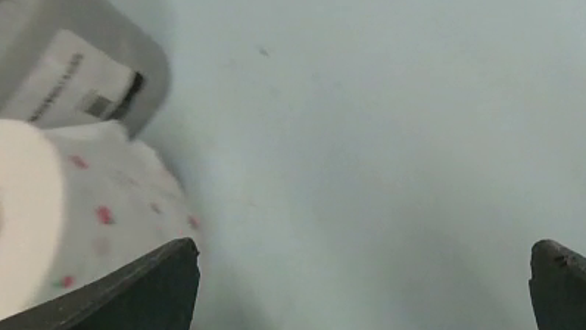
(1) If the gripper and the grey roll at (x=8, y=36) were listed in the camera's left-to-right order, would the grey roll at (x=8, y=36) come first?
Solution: yes
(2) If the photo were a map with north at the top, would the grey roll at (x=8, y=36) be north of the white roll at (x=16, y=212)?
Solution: yes
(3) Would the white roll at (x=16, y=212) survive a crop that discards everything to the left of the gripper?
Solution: no
